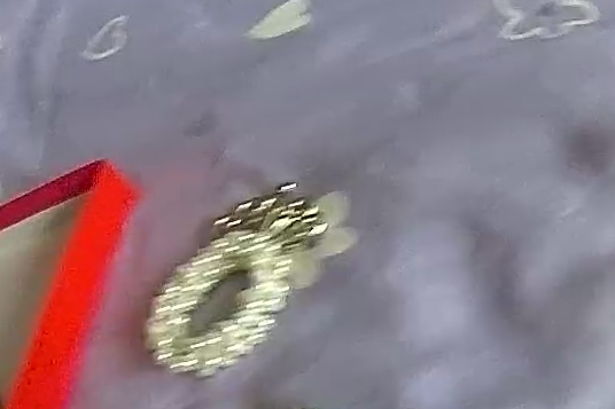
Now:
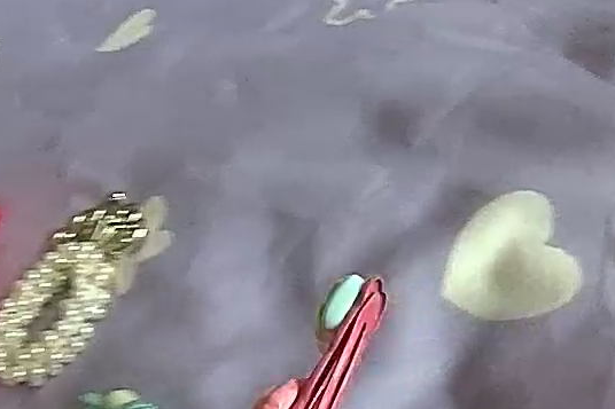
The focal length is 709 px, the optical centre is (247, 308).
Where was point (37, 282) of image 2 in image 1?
[203, 268]
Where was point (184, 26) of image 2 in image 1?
[343, 22]
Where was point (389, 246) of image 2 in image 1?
[594, 268]
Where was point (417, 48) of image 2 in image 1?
[600, 75]
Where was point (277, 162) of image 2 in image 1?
[467, 172]
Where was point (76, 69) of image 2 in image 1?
[223, 52]
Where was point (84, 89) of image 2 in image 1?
[235, 74]
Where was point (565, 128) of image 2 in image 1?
out of view
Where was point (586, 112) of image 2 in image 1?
out of view
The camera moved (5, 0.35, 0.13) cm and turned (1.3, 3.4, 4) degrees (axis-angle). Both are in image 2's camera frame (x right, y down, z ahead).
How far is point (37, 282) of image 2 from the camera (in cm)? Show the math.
Same point in image 1: (203, 268)
Lens distortion: too large to triangulate
Estimated depth ≈ 28.0 cm
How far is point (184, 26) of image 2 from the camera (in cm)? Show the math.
Same point in image 1: (343, 22)
Lens distortion: too large to triangulate
Estimated depth ≈ 33.0 cm
